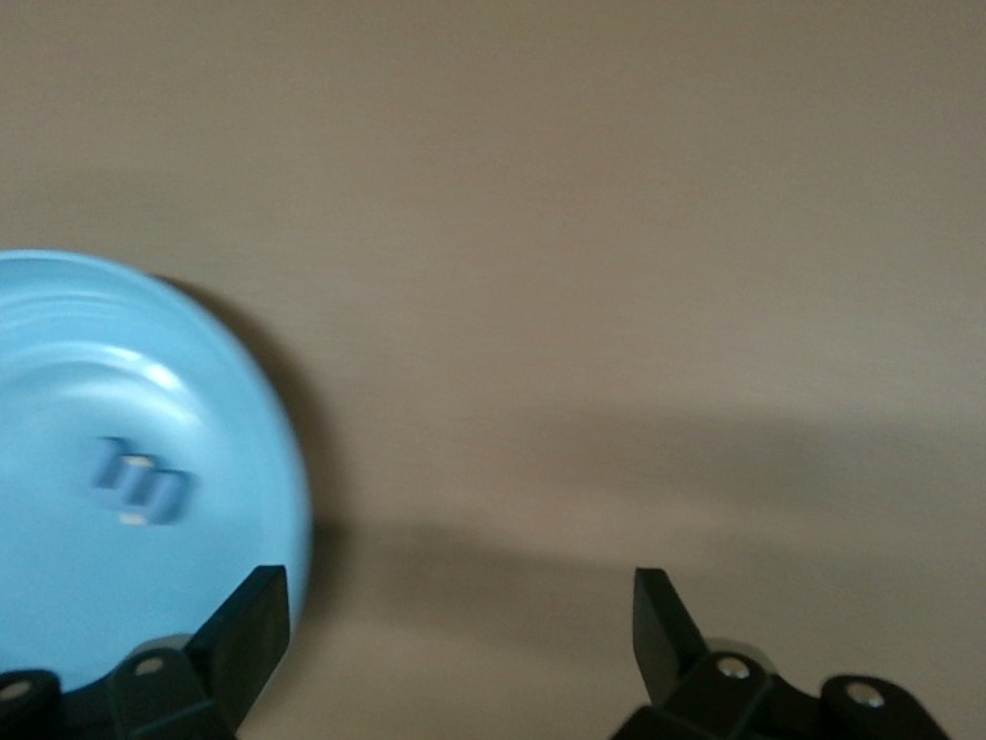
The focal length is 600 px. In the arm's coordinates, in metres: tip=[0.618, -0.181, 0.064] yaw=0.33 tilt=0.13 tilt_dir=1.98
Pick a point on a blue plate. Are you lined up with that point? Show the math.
Blue plate: at (62, 370)
Where the gripper would land: (474, 544)
Offset right in the picture ≈ -0.159 m
Offset up in the picture ≈ 0.072 m
Picture right, in the arm's axes = (cos(yaw), sin(yaw)) = (cos(0.33), sin(0.33)) = (0.946, 0.324)
Picture up, in the arm's axes = (-sin(yaw), cos(yaw)) = (-0.324, 0.946)
Move = offset right · picture right + offset up · picture up = -0.159 · (0.946, 0.324) + 0.072 · (-0.324, 0.946) = (-0.174, 0.017) m
New position = tip + move = (0.618, -0.181) + (-0.174, 0.017) = (0.444, -0.164) m
Distance to move = √((-0.174)² + 0.017²) = 0.175 m
Lined up (within 0.02 m)? 0.175 ≥ 0.02, so no
